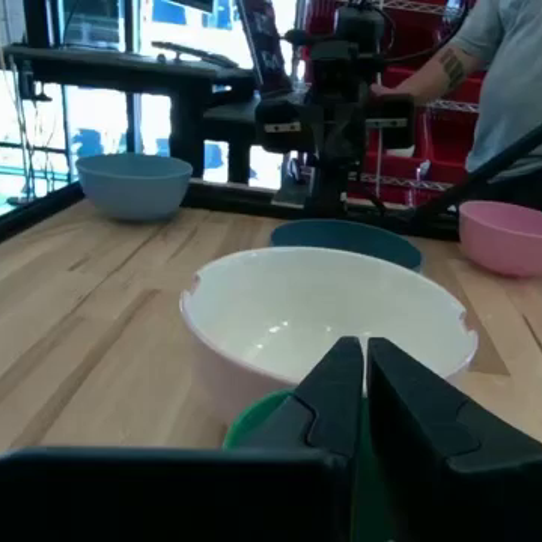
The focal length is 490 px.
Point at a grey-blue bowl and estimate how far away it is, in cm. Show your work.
Location: (133, 182)
Edges: (82, 187), (187, 187)
Span in the image = 187 - 82 = 105 px
Physical span ≈ 13.1 cm
Depth = focal length × physical span / span in the image = 490 × 13.1 / 105 = 61.1 cm
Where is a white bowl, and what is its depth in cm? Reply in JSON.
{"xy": [276, 300], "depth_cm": 37.3}
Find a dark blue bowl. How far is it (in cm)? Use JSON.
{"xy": [347, 235], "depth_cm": 59.0}
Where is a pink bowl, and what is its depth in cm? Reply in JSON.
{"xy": [517, 240], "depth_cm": 59.8}
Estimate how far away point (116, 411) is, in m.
0.326
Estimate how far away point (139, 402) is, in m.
0.337
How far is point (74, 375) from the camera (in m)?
0.353
